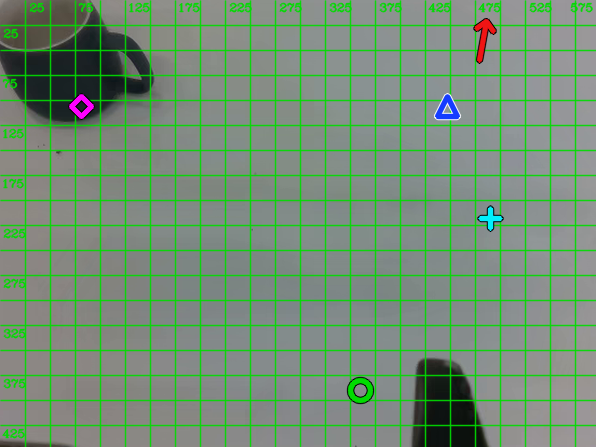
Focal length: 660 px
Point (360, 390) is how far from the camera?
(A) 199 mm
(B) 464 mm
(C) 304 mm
(B)
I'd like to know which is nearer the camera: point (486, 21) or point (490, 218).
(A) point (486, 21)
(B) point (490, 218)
(B)
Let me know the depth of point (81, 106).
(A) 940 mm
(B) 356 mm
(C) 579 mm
(C)
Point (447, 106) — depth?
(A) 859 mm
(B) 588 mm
(B)
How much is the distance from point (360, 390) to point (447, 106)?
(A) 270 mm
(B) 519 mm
(A)
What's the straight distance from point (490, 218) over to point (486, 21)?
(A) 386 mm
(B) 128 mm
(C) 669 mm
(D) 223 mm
(D)
